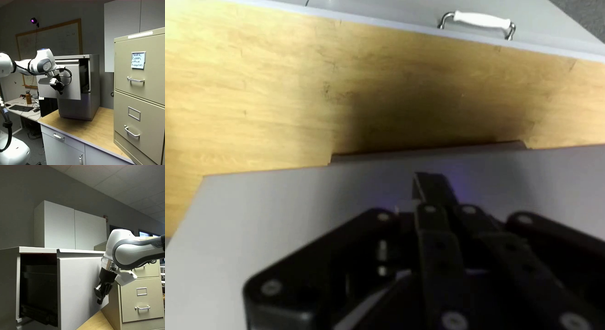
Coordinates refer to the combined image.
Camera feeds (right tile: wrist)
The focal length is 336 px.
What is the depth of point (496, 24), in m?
0.628
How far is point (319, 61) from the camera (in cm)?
54.2
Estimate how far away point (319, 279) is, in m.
0.091
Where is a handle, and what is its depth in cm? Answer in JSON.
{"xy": [481, 20], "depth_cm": 62.6}
